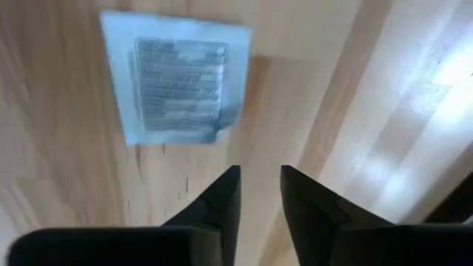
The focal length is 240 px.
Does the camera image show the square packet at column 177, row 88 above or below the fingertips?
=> above
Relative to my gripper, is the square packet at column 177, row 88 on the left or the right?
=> left
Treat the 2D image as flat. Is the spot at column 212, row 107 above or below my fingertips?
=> above
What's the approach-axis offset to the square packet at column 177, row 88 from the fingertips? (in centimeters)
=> about 1.1 centimeters
